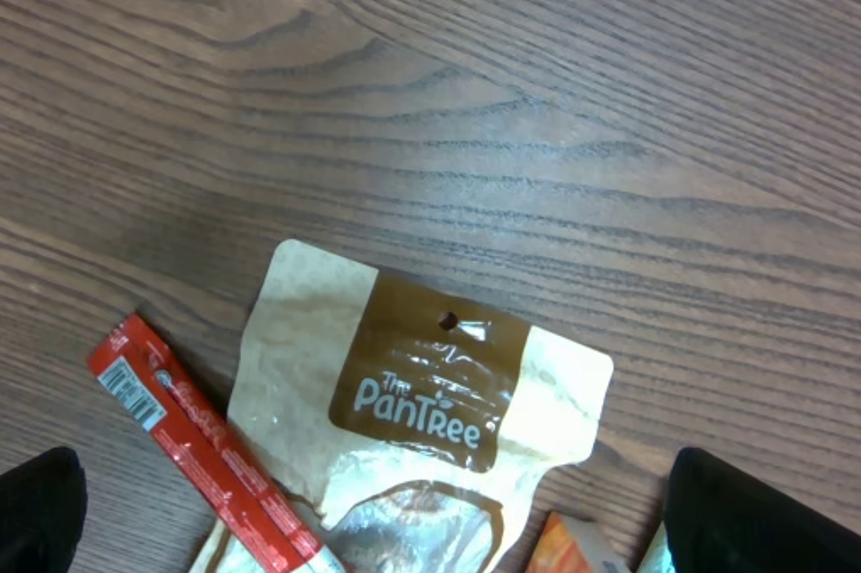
If someone blew on the slim red packet at [136, 368] from the side facing away from the middle of the photo, which way would it drift in the image, right or left? right
Would choosing the brown-and-white Pantree pouch be an error if the request was for whichever of the brown-and-white Pantree pouch and the slim red packet at [136, 368] is further right in the image? no
